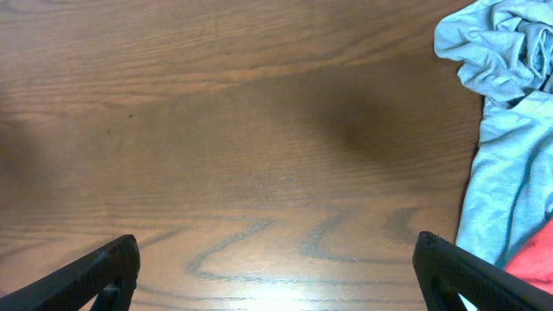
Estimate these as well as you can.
For the next grasp on the blue-grey garment @ (494,37), shift left or shift right?
(a) right (b) left
a
offset fingertips→the red garment @ (530,264), gripper frame, all three axes
(a) right by 0.226 metres, down by 0.120 metres and forward by 0.113 metres (b) left by 0.226 metres, down by 0.120 metres and forward by 0.113 metres (c) left by 0.226 metres, up by 0.120 metres and forward by 0.113 metres (d) right by 0.226 metres, up by 0.120 metres and forward by 0.113 metres
a
How far ahead of the fingertips is the blue-grey garment @ (494,37), measured along the gripper's pointing direction?
(a) 0.381 metres (b) 0.249 metres
b
Tell me whether the blue-grey garment @ (494,37) is above or below the gripper axis in the wrist view, and how far.
(a) down by 0.062 metres (b) up by 0.062 metres
b
